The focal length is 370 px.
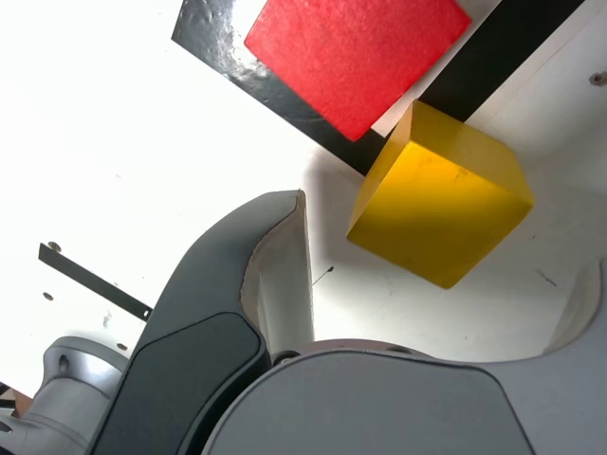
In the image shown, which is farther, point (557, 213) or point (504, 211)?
point (557, 213)

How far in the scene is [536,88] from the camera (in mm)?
120

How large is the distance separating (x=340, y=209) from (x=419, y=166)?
6.6 centimetres

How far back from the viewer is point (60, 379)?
29.9 centimetres

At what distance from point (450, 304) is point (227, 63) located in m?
0.149

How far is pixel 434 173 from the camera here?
0.337ft

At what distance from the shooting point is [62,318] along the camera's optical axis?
0.293m

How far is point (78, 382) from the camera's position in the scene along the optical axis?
296mm

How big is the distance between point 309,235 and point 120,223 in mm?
111

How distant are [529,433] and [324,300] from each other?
15.6 cm

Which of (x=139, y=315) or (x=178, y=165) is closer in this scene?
(x=178, y=165)

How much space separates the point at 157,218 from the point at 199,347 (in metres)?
0.145

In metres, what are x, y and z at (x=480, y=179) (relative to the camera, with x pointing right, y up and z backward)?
(0.049, 0.013, -0.100)

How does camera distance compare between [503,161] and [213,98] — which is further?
[213,98]

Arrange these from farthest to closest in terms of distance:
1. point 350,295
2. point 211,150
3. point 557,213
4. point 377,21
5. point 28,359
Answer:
point 28,359
point 350,295
point 211,150
point 557,213
point 377,21

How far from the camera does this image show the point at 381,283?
0.185 metres

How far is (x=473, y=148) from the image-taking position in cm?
11.5

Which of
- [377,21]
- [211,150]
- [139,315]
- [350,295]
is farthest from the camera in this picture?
[139,315]

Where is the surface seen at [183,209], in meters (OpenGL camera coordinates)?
(-0.060, 0.010, -0.190)

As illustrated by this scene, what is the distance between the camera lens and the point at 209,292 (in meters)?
0.080

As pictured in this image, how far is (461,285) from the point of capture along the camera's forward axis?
0.173 metres

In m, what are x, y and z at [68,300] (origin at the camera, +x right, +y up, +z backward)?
(-0.173, -0.055, -0.275)

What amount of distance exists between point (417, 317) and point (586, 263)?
3.03 inches
